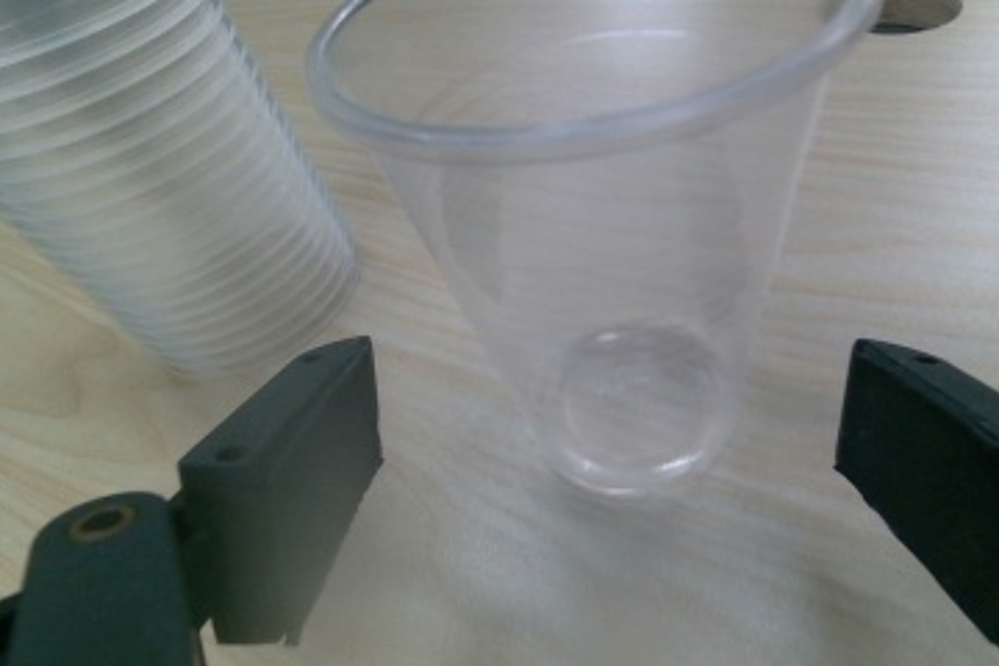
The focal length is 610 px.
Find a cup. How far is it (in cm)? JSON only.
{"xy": [140, 165], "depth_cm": 12.8}
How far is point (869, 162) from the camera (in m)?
0.186
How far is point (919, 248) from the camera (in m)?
0.160
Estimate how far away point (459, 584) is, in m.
0.123
